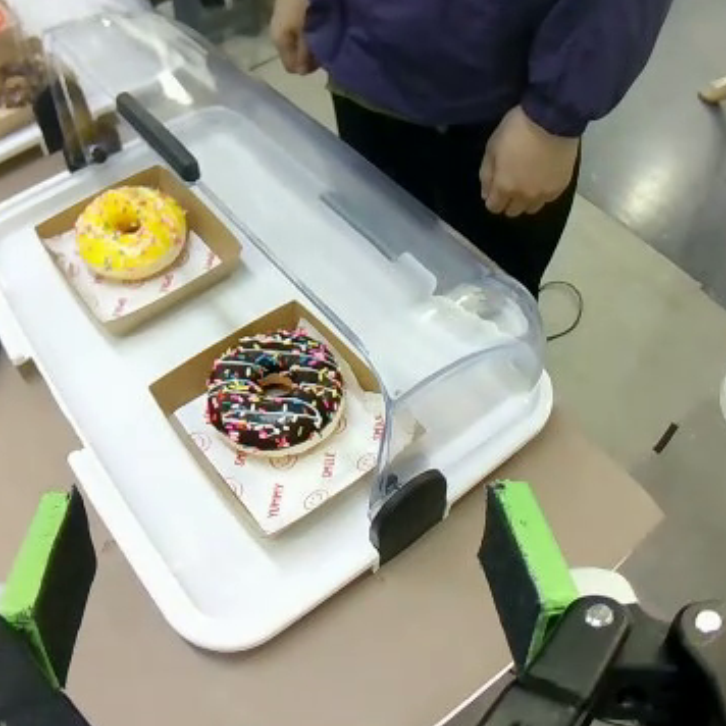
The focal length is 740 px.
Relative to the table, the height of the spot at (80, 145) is 56 mm.
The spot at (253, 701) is 0 mm above the table.
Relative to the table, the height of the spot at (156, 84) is 187 mm.
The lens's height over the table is 459 mm.
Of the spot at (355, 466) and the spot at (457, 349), the spot at (355, 466) is lower.
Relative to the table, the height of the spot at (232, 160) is 185 mm.
